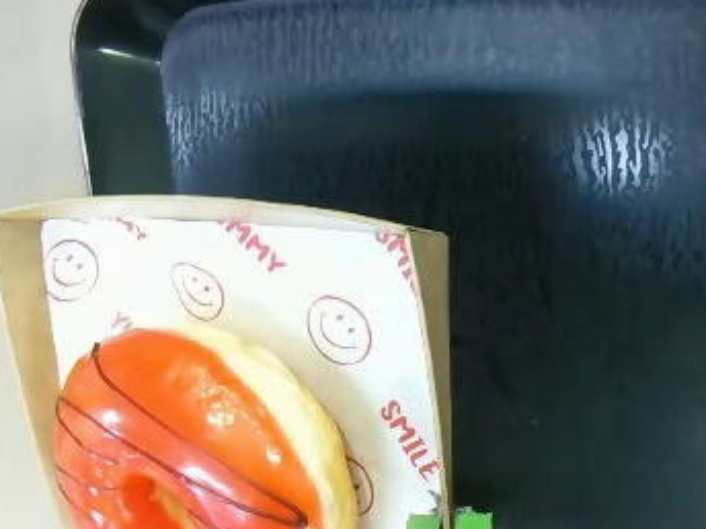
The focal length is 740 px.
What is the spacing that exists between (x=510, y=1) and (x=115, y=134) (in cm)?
13.9

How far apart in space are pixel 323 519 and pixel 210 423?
0.031 meters

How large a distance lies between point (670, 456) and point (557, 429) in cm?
3.8

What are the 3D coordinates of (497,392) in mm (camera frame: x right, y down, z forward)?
(47, 42, 237)

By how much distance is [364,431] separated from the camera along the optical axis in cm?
15.4

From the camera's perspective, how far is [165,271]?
16.8cm

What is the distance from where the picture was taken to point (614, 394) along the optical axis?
22.0cm

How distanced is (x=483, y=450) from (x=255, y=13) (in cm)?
16.5

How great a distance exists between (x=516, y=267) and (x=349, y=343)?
88mm

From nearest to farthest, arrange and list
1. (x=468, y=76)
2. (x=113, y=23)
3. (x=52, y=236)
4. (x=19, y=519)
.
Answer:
(x=52, y=236) → (x=468, y=76) → (x=113, y=23) → (x=19, y=519)

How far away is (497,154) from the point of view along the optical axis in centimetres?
21.2

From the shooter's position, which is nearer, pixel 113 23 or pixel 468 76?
pixel 468 76

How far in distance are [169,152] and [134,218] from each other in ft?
0.334

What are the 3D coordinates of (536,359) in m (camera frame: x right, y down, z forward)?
(0.058, 0.030, 0.228)

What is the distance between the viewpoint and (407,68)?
0.216 m

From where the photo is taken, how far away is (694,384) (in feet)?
0.677

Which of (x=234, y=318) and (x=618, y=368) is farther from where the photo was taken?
(x=618, y=368)

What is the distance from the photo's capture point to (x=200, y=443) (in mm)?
150

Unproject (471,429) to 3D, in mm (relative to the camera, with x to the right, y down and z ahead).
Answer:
(40, 56, 246)

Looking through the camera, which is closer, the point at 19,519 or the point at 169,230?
the point at 169,230

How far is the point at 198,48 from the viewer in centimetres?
24.4

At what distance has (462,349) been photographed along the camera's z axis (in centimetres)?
23.8

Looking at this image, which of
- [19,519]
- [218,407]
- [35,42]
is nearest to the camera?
[218,407]
